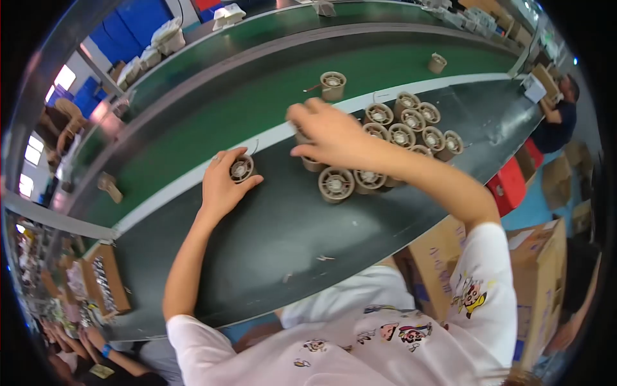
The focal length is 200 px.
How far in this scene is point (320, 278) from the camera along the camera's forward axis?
335mm

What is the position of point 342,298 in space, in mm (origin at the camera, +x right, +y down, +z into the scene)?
(84, 216, 397)

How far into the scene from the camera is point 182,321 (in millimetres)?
235

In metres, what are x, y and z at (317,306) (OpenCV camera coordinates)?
(0.029, 0.238, 0.402)

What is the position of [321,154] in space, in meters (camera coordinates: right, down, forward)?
(0.021, -0.060, 0.249)

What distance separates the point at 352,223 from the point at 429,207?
0.564ft

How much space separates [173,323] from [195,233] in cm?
16.8

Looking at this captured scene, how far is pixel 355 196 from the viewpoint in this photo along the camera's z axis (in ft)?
1.220

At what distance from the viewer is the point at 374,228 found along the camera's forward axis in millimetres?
355

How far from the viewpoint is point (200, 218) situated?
0.294 metres

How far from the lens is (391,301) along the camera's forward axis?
14.17 inches

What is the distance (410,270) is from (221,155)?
0.632m

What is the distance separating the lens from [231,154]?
1.022 feet

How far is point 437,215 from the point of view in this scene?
0.348m

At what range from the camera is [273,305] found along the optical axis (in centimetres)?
32.5
